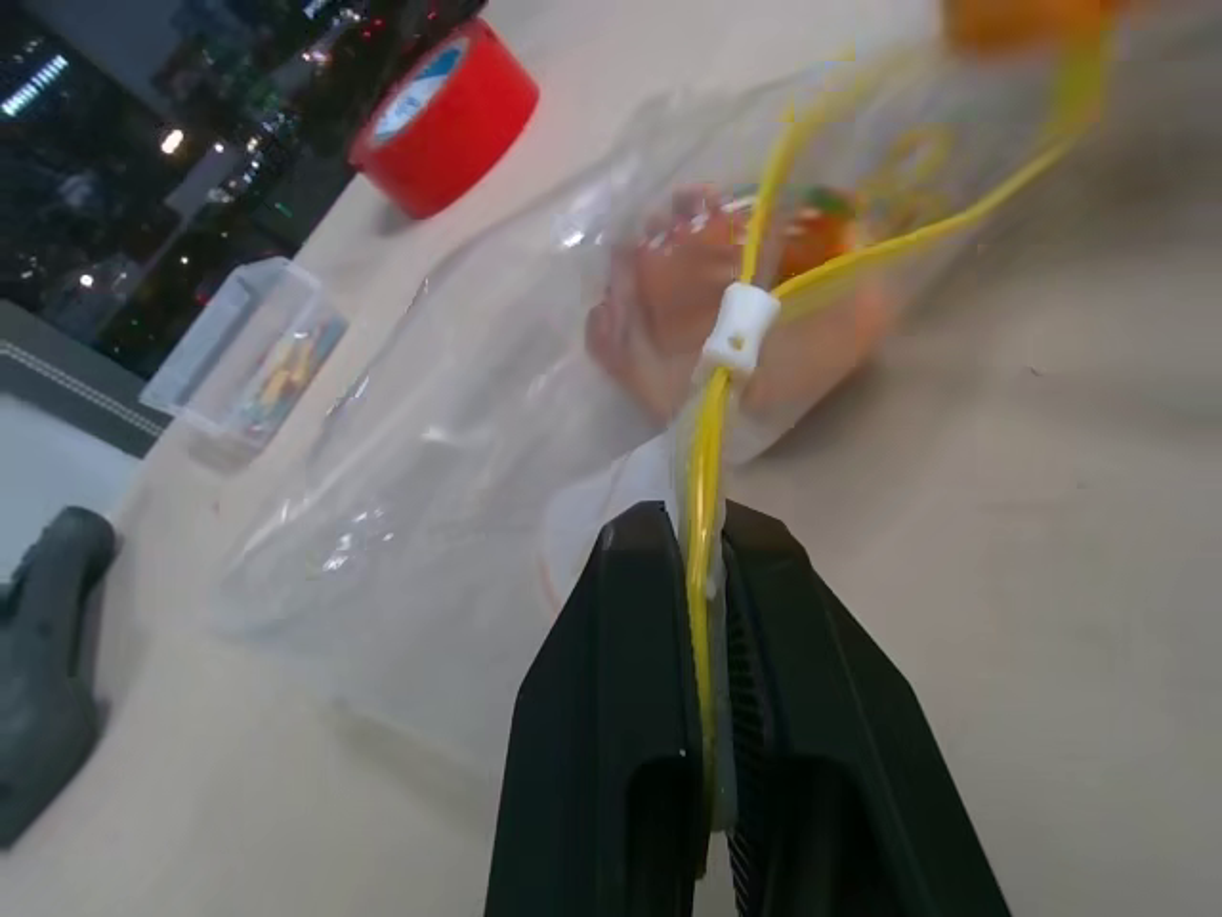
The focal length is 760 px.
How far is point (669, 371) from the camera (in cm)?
16.1
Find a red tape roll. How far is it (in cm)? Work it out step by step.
Pixel: (461, 109)
Opposite edges: (382, 188), (512, 58)
Apparent size = √((512 − 382)² + (188 − 58)²) = 184 px
Physical size ≈ 10.0 cm
Depth = focal length × physical size / apparent size = 760 × 10.0 / 184 = 41.3 cm
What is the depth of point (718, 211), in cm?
15.0
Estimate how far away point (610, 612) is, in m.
0.071
